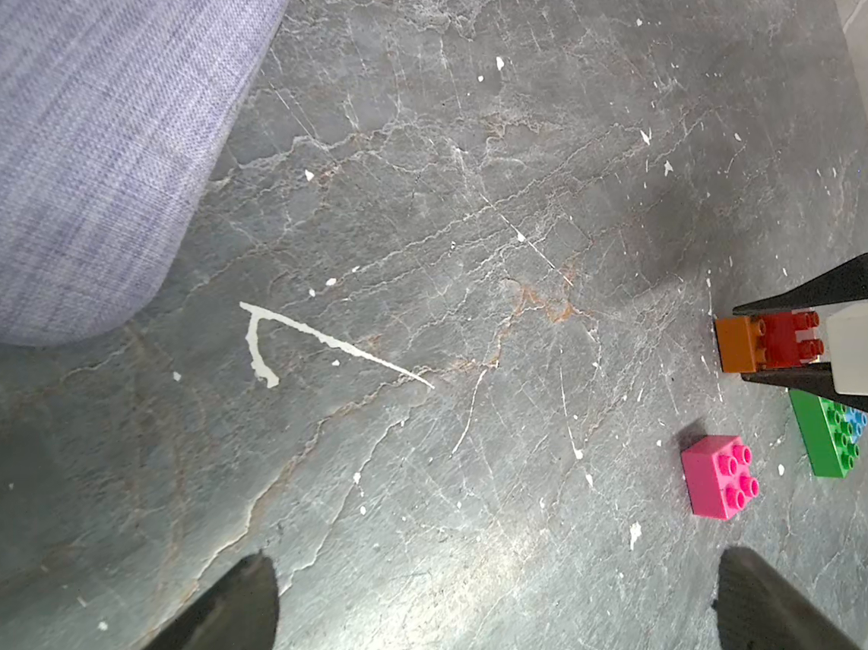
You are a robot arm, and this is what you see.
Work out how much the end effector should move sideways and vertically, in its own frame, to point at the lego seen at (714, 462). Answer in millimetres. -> right: 111 mm; down: 100 mm
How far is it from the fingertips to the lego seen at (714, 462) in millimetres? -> approximately 201 mm
